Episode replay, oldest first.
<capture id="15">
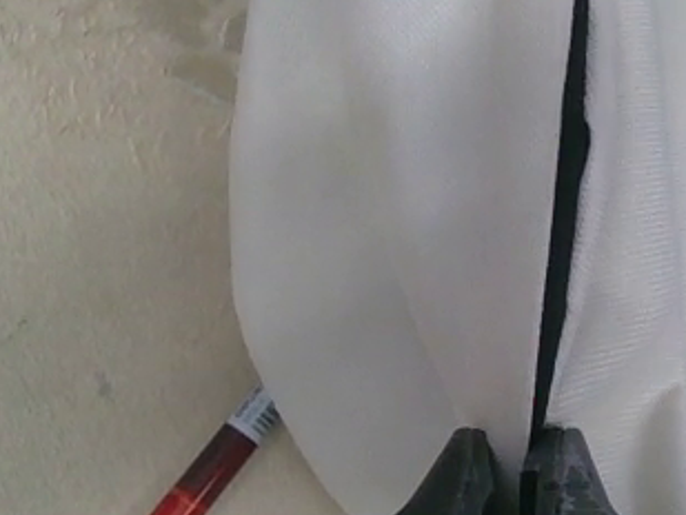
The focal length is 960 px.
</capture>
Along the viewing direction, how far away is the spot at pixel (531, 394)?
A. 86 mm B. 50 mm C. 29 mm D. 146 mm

D. 146 mm

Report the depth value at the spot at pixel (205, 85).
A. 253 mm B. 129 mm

A. 253 mm

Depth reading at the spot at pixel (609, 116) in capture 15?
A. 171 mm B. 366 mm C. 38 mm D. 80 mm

A. 171 mm

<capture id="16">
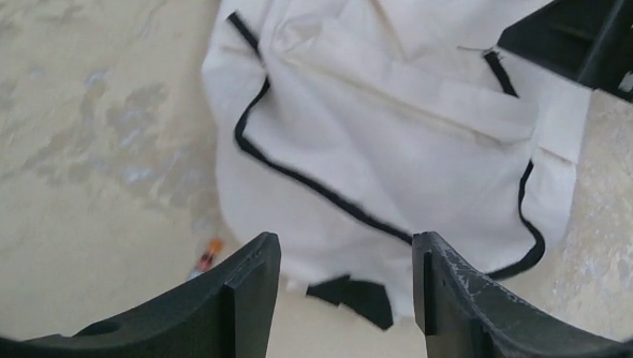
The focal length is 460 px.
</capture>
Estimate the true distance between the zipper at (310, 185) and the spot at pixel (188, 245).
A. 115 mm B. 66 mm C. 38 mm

A. 115 mm

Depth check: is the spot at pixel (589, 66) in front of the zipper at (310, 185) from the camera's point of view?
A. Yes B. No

A. Yes

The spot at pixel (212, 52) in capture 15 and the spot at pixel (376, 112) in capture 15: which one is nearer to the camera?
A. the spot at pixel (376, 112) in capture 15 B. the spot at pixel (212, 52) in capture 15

A. the spot at pixel (376, 112) in capture 15

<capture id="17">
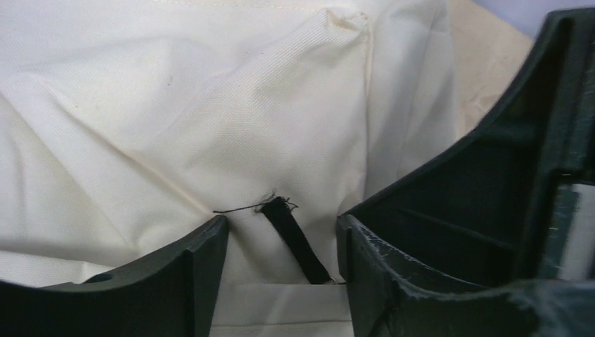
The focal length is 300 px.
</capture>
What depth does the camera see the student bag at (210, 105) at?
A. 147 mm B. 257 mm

A. 147 mm

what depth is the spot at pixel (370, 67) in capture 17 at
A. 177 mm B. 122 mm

A. 177 mm

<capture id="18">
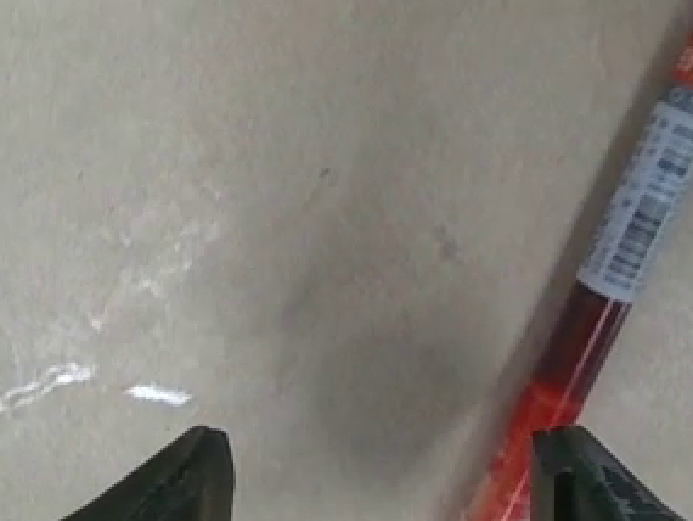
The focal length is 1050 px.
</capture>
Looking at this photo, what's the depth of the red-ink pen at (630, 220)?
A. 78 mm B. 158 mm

B. 158 mm

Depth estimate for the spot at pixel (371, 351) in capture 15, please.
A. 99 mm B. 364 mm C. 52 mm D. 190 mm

D. 190 mm

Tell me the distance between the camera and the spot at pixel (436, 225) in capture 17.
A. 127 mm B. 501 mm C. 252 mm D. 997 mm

A. 127 mm

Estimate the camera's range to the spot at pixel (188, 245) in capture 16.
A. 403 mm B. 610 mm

A. 403 mm

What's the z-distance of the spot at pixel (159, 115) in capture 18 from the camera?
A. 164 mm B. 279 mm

A. 164 mm

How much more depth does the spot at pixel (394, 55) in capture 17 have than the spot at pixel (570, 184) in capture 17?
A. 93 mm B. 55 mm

A. 93 mm

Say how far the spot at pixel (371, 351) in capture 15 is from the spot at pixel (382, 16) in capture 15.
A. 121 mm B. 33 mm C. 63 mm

C. 63 mm

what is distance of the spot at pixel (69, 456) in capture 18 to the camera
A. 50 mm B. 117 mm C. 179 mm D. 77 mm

C. 179 mm

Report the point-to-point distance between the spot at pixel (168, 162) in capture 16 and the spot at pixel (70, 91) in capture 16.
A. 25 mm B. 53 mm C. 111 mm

C. 111 mm

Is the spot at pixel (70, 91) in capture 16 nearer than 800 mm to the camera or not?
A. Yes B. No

A. Yes

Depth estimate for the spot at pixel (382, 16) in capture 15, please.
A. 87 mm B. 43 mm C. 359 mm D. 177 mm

D. 177 mm

